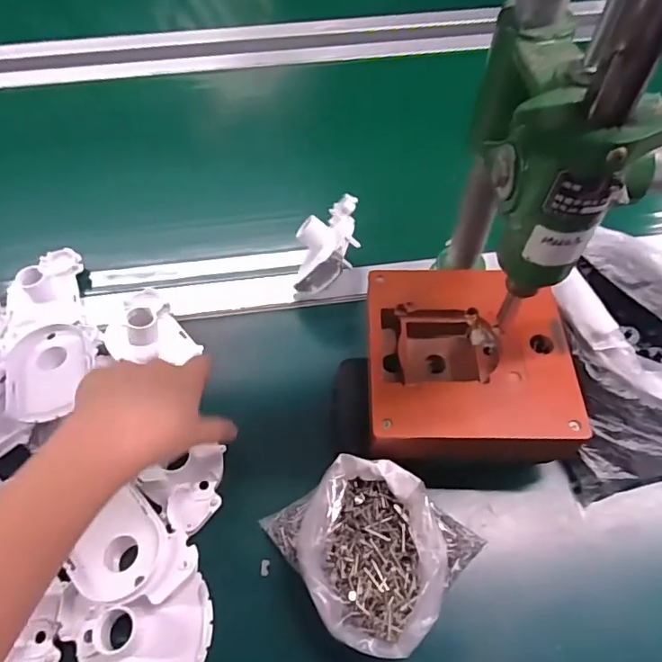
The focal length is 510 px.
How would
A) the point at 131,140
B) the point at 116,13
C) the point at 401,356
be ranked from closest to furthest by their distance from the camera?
the point at 401,356 → the point at 116,13 → the point at 131,140

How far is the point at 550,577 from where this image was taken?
0.369 metres

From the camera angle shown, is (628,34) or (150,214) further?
(150,214)

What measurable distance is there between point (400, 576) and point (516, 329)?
200 millimetres

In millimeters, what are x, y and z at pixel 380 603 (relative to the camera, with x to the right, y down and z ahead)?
(32, 177, 332)

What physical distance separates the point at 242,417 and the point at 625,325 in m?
0.361

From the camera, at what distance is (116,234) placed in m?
1.809

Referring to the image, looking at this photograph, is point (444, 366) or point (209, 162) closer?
point (444, 366)

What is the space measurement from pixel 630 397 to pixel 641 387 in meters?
0.011

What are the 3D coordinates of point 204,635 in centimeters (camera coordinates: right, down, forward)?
(-8.4, 20.4, 34.1)

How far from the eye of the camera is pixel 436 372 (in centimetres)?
42.5

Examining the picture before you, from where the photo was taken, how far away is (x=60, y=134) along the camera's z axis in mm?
1491

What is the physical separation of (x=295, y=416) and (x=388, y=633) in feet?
0.608

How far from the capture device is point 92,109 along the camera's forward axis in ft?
5.132

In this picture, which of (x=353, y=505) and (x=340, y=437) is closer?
(x=353, y=505)

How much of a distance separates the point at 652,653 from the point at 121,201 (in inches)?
72.75

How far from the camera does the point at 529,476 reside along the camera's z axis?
42.6 cm

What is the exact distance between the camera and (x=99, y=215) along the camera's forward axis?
1.700 metres

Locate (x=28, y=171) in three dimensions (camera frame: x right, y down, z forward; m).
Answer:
(-0.855, -0.451, 1.443)

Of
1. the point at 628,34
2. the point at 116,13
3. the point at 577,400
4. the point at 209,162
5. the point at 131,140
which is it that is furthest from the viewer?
the point at 209,162

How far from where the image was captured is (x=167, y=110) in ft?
5.647

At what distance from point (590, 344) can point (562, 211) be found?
18.5cm

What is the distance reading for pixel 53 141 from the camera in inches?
58.15
